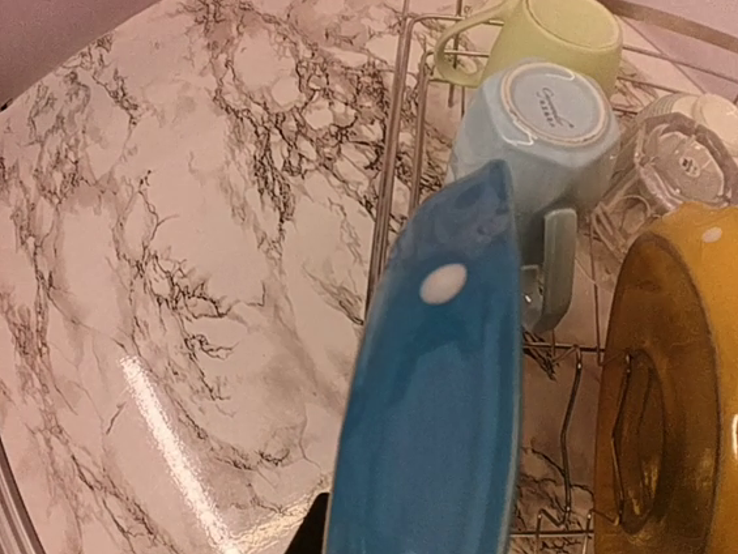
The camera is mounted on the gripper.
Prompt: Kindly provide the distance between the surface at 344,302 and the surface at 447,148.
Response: 13.8 centimetres.

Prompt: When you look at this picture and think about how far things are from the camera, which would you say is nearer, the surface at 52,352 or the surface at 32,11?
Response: The surface at 52,352.

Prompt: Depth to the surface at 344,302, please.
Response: 28.6 centimetres.

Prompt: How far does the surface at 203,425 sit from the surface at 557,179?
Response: 24.4 centimetres.

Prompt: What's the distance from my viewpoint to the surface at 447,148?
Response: 32.0 centimetres.

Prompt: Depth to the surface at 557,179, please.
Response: 16.3 centimetres.

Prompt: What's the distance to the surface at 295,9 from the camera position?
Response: 38.9 centimetres.

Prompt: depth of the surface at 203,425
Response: 26.3 centimetres.

